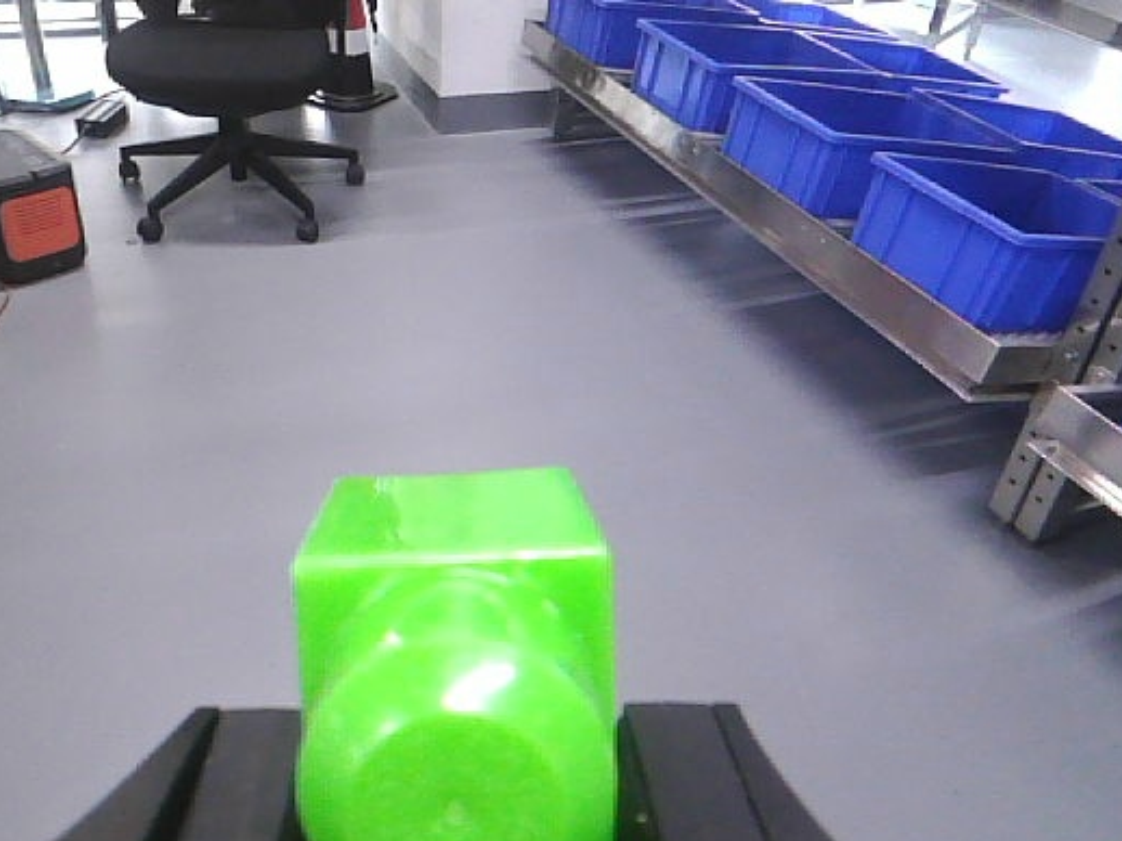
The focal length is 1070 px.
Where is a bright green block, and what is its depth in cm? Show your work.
Location: (453, 629)
Opposite edges: (297, 762), (615, 752)
Apparent size = √((615 − 297)² + (762 − 752)²) = 318 px
Actual size ≈ 2.7 cm
Distance = focal length × actual size / apparent size = 1070 × 2.7 / 318 = 9.1 cm
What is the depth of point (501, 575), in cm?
10.3
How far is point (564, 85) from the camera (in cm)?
271.9
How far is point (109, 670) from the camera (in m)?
1.491
